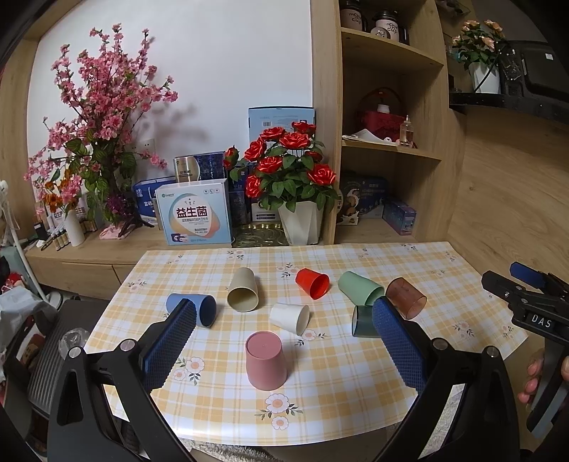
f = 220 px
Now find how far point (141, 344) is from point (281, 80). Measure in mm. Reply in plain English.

It's about 1020mm.

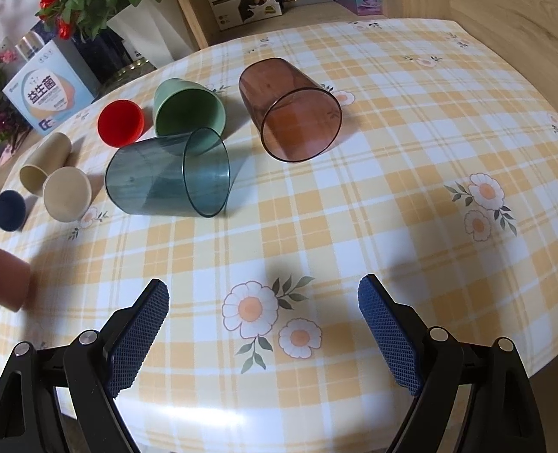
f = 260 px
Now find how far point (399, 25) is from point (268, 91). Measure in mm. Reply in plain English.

It's about 402mm.

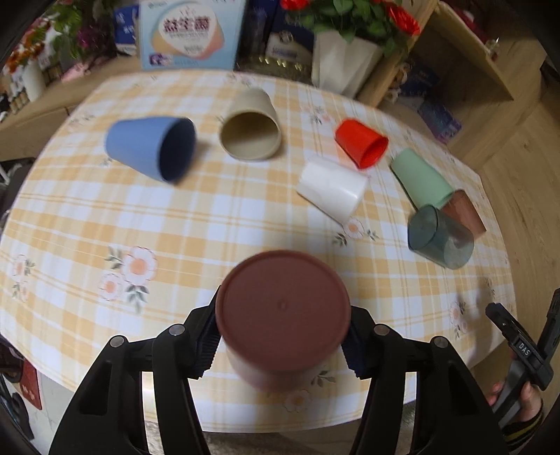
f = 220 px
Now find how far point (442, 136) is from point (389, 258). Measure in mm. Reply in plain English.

It's about 668mm.

